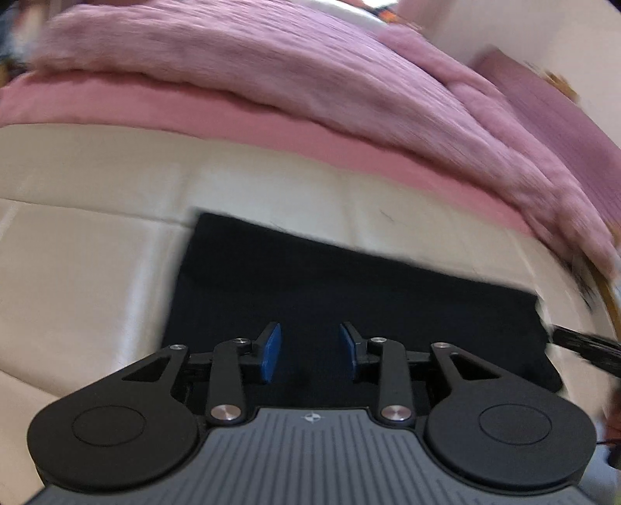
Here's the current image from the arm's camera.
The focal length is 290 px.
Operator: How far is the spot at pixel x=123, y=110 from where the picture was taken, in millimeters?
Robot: 293
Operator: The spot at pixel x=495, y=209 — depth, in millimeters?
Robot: 528
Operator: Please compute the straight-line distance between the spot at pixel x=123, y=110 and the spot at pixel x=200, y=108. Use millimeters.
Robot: 112
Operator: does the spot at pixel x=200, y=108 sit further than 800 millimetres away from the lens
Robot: no
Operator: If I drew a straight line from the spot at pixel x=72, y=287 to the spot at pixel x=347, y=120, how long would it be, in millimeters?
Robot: 409
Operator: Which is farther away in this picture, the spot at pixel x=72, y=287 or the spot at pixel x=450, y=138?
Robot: spot at pixel x=450, y=138
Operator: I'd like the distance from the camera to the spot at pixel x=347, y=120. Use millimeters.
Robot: 400
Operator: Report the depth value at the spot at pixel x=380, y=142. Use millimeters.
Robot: 432
